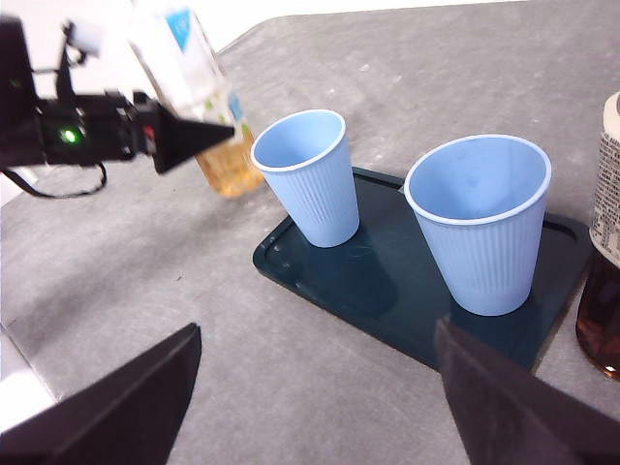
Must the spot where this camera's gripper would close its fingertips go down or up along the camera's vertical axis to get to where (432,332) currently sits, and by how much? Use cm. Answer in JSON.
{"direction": "down", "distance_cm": 4.4}

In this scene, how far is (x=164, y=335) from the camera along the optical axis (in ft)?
1.329

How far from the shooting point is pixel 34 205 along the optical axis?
69.2cm

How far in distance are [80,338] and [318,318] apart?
0.253 metres

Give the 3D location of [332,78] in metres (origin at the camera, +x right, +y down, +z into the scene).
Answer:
(0.023, -0.230, 0.661)

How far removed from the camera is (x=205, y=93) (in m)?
0.399

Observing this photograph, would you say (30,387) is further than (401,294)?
Yes

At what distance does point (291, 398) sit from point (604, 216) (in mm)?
232

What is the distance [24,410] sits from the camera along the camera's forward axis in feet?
1.299

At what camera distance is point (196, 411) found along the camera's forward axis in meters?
0.339

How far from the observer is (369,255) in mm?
388

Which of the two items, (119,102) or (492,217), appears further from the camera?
(119,102)

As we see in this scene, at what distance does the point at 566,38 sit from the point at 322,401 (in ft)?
1.680

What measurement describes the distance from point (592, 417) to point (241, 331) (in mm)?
328

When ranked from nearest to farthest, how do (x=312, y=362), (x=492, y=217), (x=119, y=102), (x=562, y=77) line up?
1. (x=492, y=217)
2. (x=312, y=362)
3. (x=119, y=102)
4. (x=562, y=77)

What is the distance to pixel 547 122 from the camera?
436 mm

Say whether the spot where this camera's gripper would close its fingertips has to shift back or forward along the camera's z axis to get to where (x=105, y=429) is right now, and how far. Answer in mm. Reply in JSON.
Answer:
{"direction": "back", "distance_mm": 46}

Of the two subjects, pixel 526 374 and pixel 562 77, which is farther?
pixel 562 77

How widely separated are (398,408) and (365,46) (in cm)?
58.6

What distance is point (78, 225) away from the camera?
0.604 metres

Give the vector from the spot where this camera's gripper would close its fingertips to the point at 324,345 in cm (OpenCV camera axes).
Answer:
(0.4, 6.0, 21.9)

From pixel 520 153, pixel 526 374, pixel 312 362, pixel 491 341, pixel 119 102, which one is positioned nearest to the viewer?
pixel 526 374

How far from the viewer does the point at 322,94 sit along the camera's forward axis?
63.7 cm

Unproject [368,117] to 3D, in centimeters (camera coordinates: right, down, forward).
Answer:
(6.4, -14.4, 55.4)

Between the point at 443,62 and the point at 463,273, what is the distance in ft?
1.327

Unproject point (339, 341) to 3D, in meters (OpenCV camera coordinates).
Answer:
(0.017, 0.086, 0.340)

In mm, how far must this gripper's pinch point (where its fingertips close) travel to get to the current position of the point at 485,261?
172
